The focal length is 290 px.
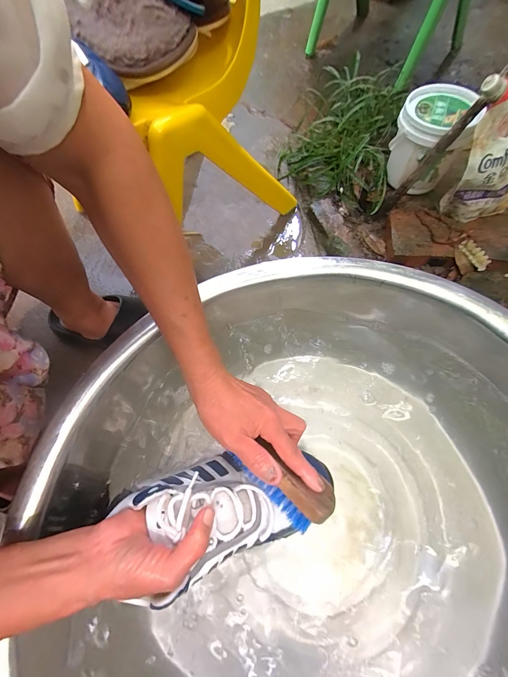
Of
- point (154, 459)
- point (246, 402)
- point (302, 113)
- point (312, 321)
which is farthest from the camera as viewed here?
point (302, 113)

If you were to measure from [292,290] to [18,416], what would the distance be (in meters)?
0.349

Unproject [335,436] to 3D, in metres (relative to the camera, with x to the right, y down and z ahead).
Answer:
(0.122, 0.148, 0.441)

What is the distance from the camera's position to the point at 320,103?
0.637 m

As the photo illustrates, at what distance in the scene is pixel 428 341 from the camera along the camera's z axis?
40.8cm

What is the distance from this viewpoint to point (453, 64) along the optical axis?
74.1cm

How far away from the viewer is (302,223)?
0.624 meters

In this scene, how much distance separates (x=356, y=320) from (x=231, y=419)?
0.259 m

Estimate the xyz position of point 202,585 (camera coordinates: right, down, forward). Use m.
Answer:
(-0.055, 0.266, 0.315)

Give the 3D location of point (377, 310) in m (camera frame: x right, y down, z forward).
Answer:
(0.177, -0.040, 0.420)

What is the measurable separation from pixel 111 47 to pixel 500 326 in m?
0.540

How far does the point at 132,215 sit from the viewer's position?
0.745 ft

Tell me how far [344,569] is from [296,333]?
322mm

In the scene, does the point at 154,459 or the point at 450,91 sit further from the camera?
the point at 450,91

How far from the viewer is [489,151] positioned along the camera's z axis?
16.35 inches

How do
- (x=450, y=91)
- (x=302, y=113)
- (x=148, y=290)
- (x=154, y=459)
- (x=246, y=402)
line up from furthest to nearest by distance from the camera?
1. (x=302, y=113)
2. (x=450, y=91)
3. (x=154, y=459)
4. (x=246, y=402)
5. (x=148, y=290)

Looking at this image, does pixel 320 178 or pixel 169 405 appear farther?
pixel 320 178

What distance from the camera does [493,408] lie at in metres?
0.384

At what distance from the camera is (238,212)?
0.755m

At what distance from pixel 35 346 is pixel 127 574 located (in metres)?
0.269

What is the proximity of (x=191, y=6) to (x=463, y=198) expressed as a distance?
18.48 inches

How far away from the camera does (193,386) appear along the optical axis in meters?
0.288

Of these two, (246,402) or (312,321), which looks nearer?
(246,402)
